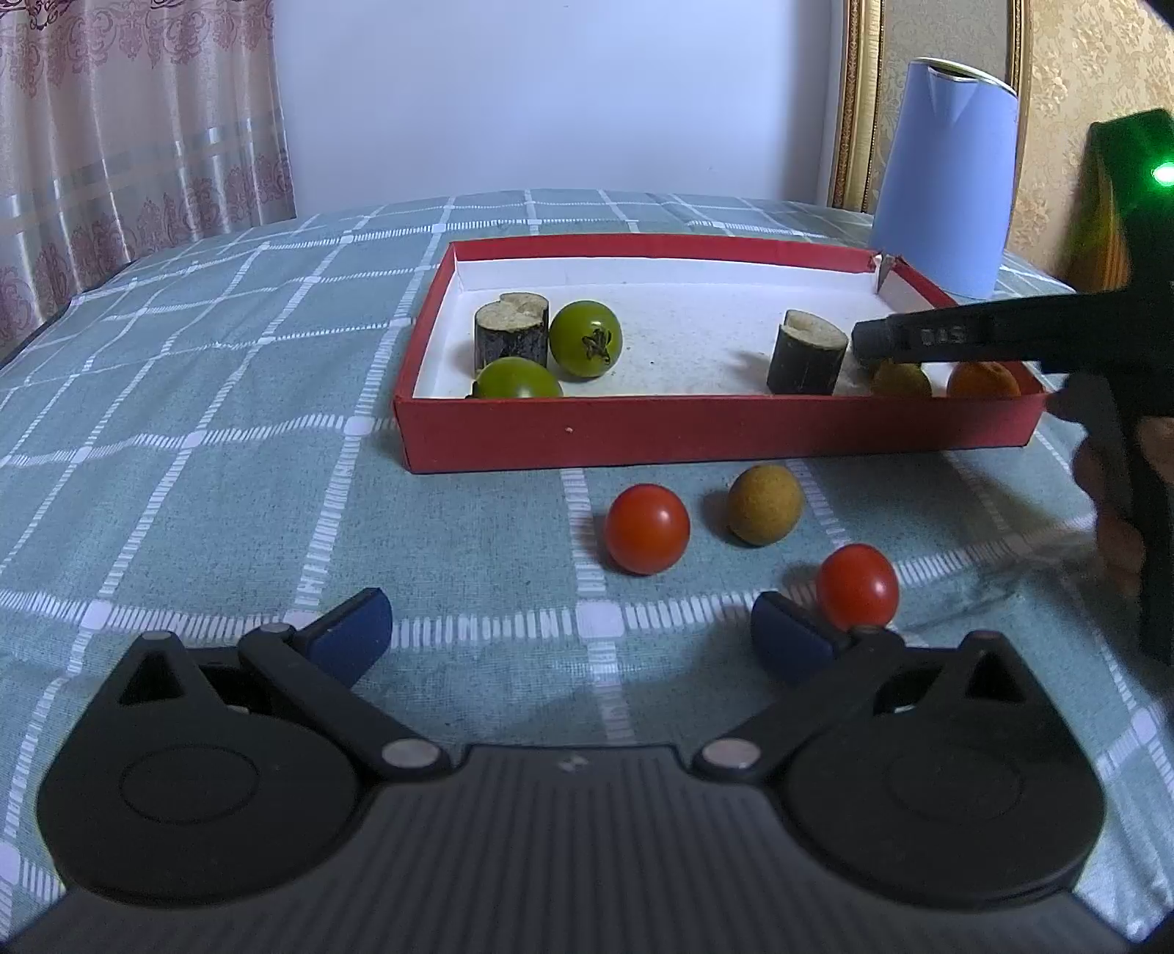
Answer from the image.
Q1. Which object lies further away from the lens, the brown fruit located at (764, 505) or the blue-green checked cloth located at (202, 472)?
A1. blue-green checked cloth

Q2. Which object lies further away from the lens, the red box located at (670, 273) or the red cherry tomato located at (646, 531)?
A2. red box

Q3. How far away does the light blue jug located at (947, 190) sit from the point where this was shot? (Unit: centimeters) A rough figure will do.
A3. 37

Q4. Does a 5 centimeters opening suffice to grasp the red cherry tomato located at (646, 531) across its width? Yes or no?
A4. Yes.

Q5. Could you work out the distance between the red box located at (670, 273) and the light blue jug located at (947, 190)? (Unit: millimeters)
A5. 311

